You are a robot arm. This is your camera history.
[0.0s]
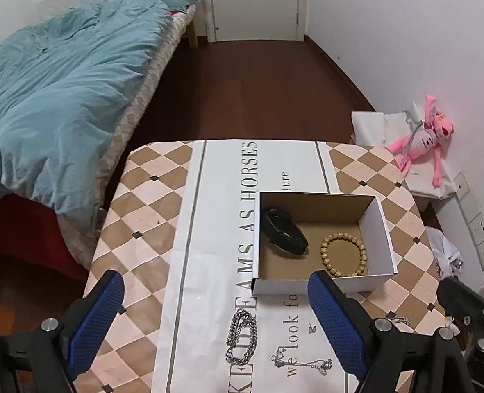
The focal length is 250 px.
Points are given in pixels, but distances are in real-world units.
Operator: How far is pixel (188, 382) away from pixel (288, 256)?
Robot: 21.6cm.
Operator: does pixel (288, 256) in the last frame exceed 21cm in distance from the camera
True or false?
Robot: True.
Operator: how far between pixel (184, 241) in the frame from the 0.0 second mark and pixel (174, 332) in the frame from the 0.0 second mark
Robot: 13.3cm.
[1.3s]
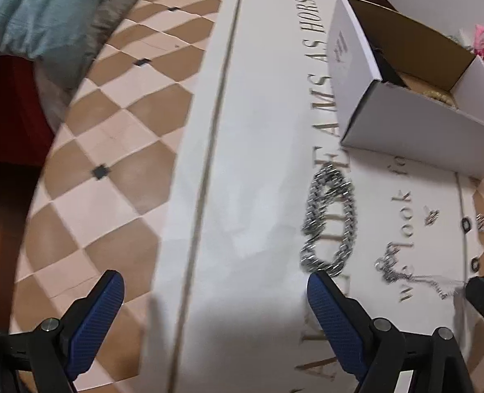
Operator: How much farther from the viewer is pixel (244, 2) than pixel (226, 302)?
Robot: 11.1cm.
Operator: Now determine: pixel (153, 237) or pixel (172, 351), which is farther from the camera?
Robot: Pixel (153, 237).
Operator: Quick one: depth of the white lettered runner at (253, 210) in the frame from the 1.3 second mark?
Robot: 15.9cm.
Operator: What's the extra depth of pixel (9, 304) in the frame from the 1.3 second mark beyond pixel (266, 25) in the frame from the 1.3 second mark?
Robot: 25.7cm.
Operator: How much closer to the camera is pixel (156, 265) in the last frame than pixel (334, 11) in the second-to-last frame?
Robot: 122.3cm.
